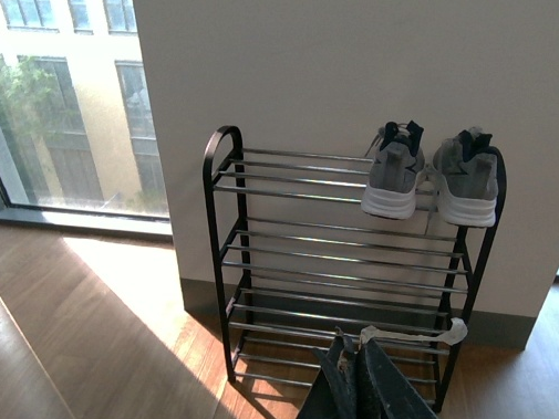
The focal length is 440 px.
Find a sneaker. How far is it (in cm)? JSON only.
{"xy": [396, 173], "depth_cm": 64.8}
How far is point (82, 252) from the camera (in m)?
1.459
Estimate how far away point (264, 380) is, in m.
1.001
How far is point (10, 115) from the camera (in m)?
1.416
